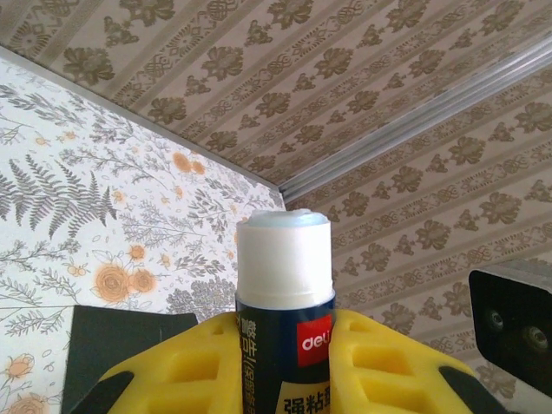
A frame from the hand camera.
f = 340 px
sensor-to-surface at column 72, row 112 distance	455 mm
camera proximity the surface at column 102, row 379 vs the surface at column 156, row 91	the surface at column 102, row 379
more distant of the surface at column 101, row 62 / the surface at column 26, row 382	the surface at column 101, row 62
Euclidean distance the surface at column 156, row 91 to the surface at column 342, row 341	574 mm
